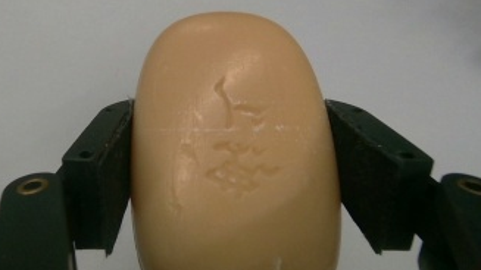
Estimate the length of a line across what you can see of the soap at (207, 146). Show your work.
True size ≈ 5.3 cm
Edges: (133, 146), (333, 146)
Size in the image = 333 - 133 = 200 px
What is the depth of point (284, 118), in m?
0.08
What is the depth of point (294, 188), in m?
0.07
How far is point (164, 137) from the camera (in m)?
0.08
